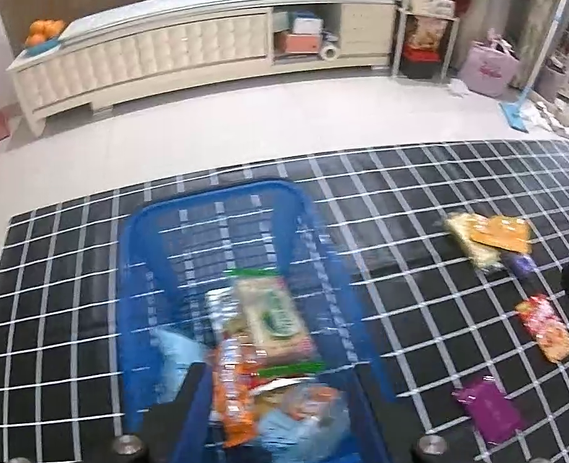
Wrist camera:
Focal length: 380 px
Of the surface at [503, 158] and the surface at [95, 132], the camera is farther from the surface at [95, 132].
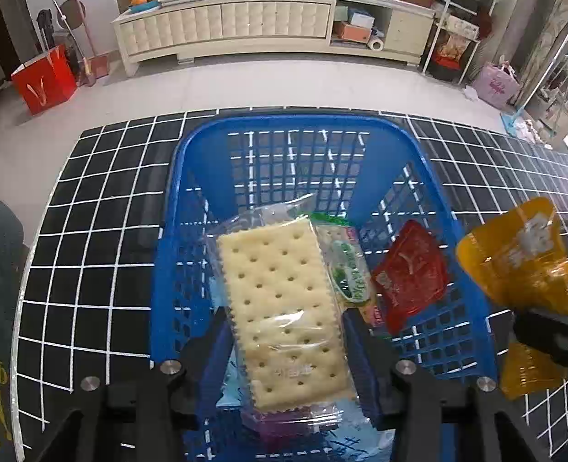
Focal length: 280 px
Of the surface at [294, 24] and the surface at [443, 150], the camera is farther from the surface at [294, 24].
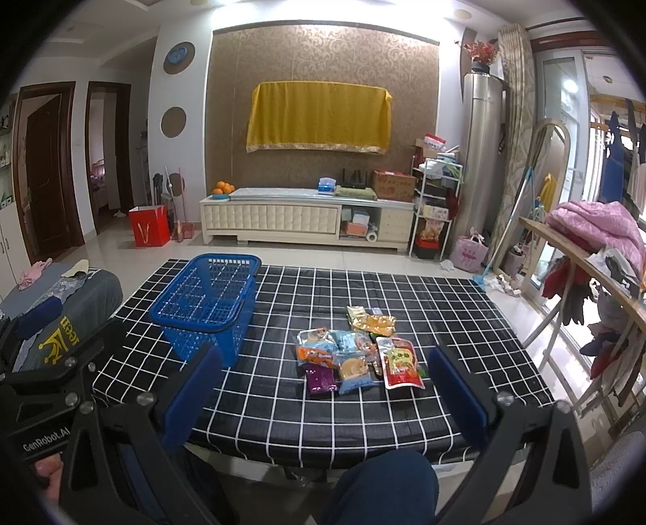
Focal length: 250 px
Of the surface at [150, 346] and the surface at [424, 127], the camera is farther from the surface at [424, 127].
